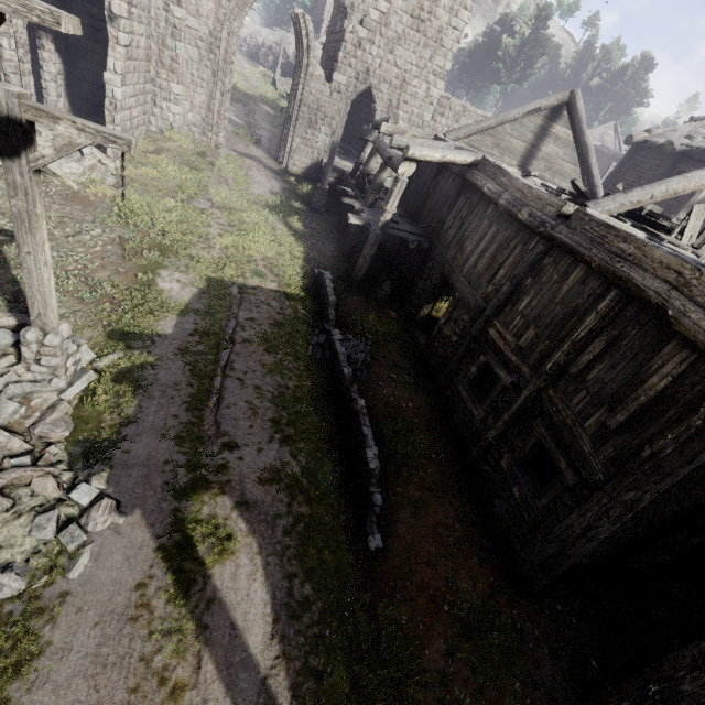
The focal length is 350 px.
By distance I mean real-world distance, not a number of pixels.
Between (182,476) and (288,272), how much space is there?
816 centimetres

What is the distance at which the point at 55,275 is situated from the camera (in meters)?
8.79

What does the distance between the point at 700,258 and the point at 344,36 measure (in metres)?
18.5

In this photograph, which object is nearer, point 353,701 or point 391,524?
point 353,701

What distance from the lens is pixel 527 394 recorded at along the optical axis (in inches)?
299

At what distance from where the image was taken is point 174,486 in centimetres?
596

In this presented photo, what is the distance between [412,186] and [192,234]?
9437 mm

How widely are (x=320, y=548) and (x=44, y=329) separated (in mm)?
6053

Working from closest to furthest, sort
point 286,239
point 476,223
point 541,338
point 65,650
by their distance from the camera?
1. point 65,650
2. point 541,338
3. point 476,223
4. point 286,239

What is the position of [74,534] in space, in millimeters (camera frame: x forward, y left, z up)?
(4945, 3902, -2558)

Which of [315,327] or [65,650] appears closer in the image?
[65,650]

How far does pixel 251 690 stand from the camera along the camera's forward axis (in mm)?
4512

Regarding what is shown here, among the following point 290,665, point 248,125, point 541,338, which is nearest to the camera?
point 290,665

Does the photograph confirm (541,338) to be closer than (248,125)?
Yes

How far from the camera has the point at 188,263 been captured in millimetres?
10641

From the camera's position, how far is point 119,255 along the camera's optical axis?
1023 cm

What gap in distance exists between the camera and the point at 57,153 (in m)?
4.65

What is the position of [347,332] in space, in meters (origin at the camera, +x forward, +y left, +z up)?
(11.17, 0.16, 0.65)

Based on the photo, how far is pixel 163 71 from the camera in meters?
16.7

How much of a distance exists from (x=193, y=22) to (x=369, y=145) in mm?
9600

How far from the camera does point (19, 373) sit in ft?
20.2

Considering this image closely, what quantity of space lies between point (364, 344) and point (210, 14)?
689 inches

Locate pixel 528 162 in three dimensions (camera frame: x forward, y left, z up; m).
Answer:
(16.03, -7.99, 8.64)
